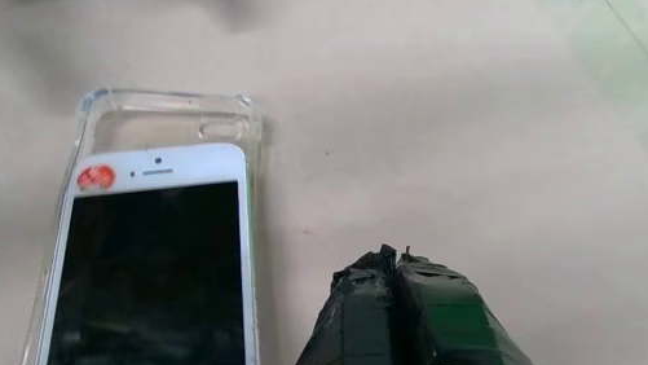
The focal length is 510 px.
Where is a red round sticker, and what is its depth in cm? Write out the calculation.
Location: (95, 176)
Endpoints: (77, 178), (114, 176)
Size in pixels = √((114 − 77)² + (178 − 176)²) = 37 px
Actual size ≈ 1.1 cm
Distance from the camera = focal length × actual size / size in pixels = 510 × 1.1 / 37 = 15.2 cm
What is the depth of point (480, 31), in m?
0.22
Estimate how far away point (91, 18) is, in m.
0.20
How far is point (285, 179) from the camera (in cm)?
17.7
